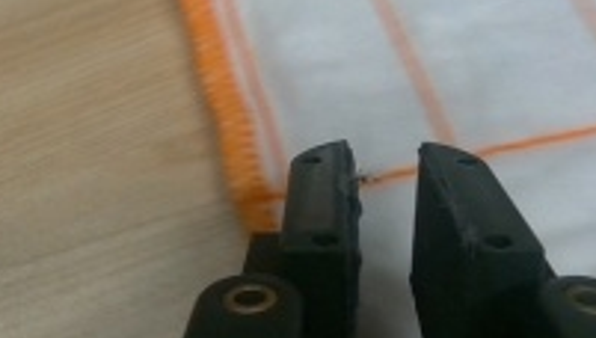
<question>How much distance separates the camera from the cloth at (585, 13)? Report lengths in cm.</question>
<answer>15.2</answer>
<question>What depth would a depth sensor at the camera report for pixel (392, 327)? Report lengths in cm.</question>
<answer>10.1</answer>
<question>Range to pixel (455, 60)? Report lengths in cm.</question>
<answer>14.4</answer>
